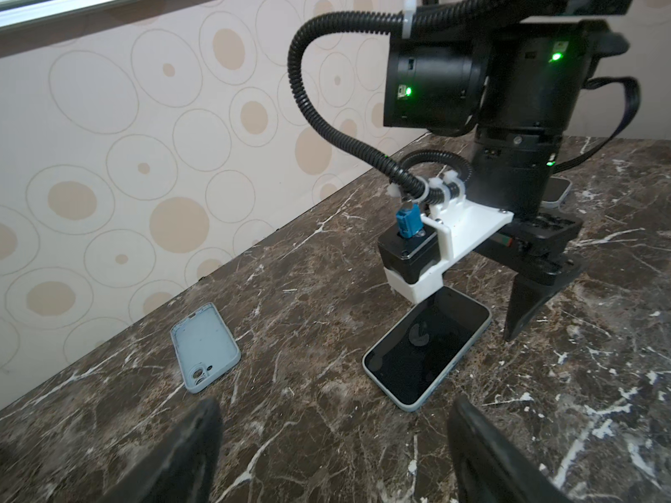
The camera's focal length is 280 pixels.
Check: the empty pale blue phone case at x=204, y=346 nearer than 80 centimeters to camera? yep
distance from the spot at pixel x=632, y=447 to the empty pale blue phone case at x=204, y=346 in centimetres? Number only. 46.4
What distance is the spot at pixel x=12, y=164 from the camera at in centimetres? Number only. 39.5
